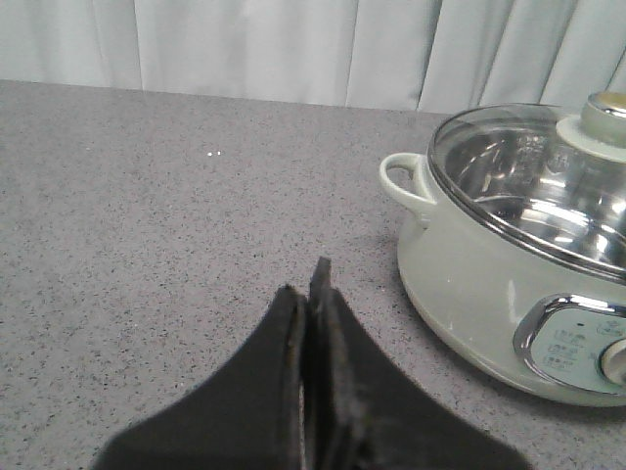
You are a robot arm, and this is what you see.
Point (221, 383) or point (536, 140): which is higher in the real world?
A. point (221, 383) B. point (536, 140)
A
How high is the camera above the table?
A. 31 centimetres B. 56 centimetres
A
